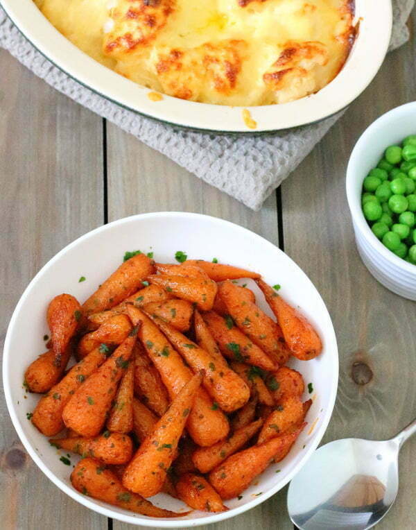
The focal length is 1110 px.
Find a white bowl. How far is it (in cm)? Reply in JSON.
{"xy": [163, 245], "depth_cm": 78.1}
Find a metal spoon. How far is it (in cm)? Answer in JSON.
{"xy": [347, 484], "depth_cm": 75.9}
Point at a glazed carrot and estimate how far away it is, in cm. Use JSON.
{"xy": [176, 378], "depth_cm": 70.3}
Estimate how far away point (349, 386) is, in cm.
79.8
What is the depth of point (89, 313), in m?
0.75
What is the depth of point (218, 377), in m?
0.70
